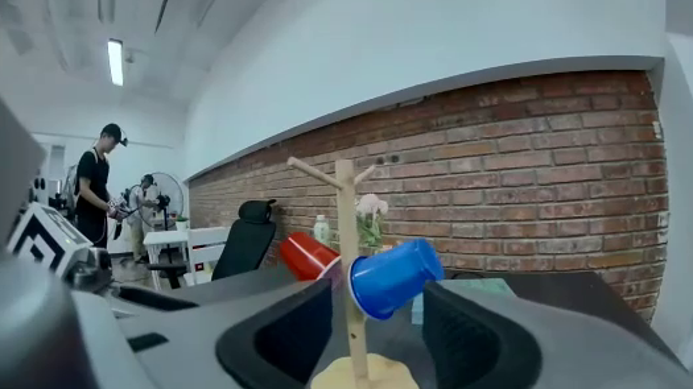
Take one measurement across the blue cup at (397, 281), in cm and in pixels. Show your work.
True size ≈ 5.3 cm
Edges: (383, 252), (407, 301)
Size in the image = sqrt((407 - 383)^2 + (301 - 252)^2) = 55 px
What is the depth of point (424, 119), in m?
0.764
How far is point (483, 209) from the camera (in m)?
0.640
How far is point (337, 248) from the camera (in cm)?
98.4
